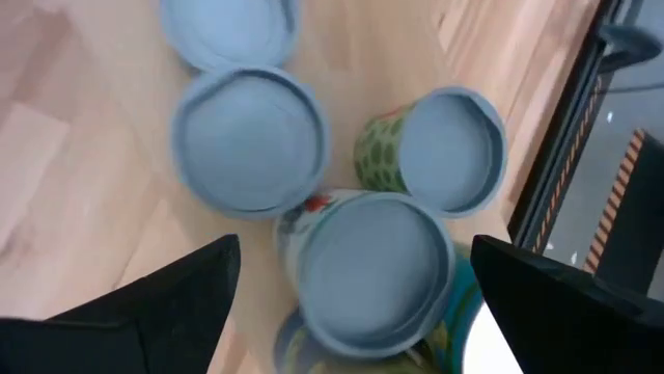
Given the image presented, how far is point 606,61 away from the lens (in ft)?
1.53

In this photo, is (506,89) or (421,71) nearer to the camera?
(421,71)

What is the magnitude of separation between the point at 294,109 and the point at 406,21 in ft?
0.39

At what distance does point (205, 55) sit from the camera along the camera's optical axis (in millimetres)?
161

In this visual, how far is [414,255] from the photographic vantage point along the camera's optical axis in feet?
0.47

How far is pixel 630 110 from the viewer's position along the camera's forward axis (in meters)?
1.71

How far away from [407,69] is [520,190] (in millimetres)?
311

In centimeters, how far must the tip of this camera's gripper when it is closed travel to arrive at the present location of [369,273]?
3.4

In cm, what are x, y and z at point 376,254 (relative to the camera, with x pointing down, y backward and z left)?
(2.7, -13.8, -1.9)

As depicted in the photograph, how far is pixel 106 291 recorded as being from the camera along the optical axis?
12.07 inches

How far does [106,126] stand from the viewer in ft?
0.98

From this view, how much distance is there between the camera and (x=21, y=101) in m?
0.28

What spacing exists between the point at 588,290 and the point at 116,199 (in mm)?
343

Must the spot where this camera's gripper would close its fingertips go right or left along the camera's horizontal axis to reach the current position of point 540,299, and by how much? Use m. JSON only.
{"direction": "right", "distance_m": 0.039}

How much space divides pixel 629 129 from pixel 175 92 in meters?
2.24

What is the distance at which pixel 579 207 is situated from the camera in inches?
63.82

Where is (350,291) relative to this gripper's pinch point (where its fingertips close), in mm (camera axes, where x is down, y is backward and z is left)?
(23, -27, 2)

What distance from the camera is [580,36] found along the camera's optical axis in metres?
0.46

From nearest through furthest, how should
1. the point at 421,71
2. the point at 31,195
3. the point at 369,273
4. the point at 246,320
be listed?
the point at 369,273 < the point at 246,320 < the point at 421,71 < the point at 31,195

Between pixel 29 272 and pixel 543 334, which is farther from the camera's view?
pixel 29 272

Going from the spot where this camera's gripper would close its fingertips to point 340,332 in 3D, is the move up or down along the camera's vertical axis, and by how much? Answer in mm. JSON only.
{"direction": "down", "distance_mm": 39}

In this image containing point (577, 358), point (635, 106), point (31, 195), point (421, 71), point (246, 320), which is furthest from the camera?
point (635, 106)

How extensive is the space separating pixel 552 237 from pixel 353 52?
1.75 metres

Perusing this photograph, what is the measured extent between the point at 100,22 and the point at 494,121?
0.21 metres

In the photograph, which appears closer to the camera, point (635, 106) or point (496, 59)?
point (496, 59)

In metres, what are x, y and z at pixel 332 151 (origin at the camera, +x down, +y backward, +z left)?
(-0.024, -0.211, -0.002)

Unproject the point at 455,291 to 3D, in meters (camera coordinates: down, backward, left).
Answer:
(0.043, -0.140, -0.053)
